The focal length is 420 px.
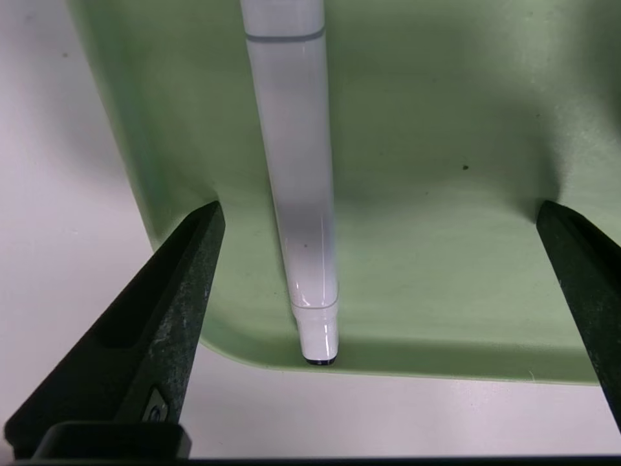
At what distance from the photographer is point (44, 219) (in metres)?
0.15

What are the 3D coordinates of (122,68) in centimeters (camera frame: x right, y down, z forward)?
(-4.6, -4.1, 10.6)

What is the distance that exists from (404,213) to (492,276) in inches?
1.61

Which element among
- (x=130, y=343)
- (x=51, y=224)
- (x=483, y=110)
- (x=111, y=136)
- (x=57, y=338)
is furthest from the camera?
(x=57, y=338)

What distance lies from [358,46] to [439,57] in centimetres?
1.9

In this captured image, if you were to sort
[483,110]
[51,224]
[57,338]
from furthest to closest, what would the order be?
[57,338]
[51,224]
[483,110]

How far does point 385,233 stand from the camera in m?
0.13

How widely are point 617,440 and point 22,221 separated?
291mm

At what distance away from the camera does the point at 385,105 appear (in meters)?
0.10

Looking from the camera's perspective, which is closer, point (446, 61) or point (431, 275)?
point (446, 61)

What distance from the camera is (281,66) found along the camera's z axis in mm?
89

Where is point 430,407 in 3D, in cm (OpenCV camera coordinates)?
(6.0, 8.7, 20.3)

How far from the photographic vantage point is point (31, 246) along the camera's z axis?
0.511 feet

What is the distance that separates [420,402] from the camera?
0.20 metres

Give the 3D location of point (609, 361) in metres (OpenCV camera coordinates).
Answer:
(0.063, 0.027, 0.083)

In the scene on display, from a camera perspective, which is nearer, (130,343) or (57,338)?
(130,343)

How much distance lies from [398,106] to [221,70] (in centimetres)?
4.5

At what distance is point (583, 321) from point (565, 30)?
67 millimetres

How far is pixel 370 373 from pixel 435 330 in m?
0.03

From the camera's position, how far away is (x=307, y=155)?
103mm

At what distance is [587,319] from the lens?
0.299 feet

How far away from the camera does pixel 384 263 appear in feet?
0.45

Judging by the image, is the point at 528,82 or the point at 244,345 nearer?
the point at 528,82
